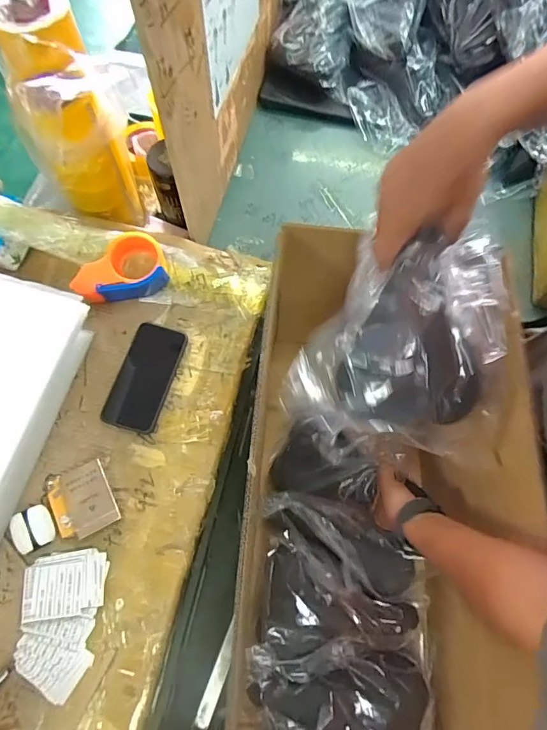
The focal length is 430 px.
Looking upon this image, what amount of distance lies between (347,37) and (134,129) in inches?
20.07

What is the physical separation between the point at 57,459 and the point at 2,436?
0.08m

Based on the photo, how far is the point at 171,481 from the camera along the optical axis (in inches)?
23.54

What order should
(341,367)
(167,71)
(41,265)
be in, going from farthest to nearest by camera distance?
(41,265) > (167,71) > (341,367)

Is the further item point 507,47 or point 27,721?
point 507,47

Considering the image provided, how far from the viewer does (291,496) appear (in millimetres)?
701

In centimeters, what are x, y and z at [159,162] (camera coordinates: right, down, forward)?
(-19.4, -34.3, 72.8)

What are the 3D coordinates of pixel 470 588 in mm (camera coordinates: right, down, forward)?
(188, 213, 412)

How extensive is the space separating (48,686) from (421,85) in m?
1.22

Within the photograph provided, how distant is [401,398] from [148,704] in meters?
0.47

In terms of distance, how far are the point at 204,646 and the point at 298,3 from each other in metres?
1.64

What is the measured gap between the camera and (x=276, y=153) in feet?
3.11

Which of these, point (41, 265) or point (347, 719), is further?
point (41, 265)

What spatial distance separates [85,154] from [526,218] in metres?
0.84

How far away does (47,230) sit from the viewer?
0.67 metres

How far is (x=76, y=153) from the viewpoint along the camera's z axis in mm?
647

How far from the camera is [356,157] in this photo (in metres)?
0.94

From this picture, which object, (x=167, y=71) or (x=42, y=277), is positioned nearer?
(x=167, y=71)

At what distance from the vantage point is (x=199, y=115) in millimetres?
655

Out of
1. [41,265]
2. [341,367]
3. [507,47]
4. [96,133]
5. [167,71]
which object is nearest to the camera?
[341,367]

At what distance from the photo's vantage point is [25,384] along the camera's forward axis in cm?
60.1

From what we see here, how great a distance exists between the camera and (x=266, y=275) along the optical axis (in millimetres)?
715

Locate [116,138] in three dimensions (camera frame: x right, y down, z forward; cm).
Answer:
(-24.4, -35.3, 67.2)
